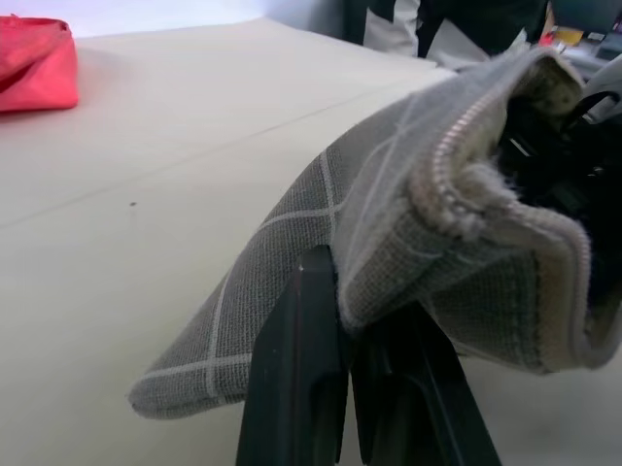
[request] farther from camera: the surface at (297, 237) or the surface at (479, 100)?
1. the surface at (479, 100)
2. the surface at (297, 237)
[reply] 2
[request] At what distance from the camera does the surface at (279, 26) appear?
1. 146.3 cm
2. 79.4 cm
3. 23.4 cm
4. 43.2 cm
[reply] 2
[request] Report the point-to-point distance between the surface at (173, 172) and the surface at (279, 26).
1. 99.0 cm
2. 63.7 cm
3. 154.1 cm
[reply] 2
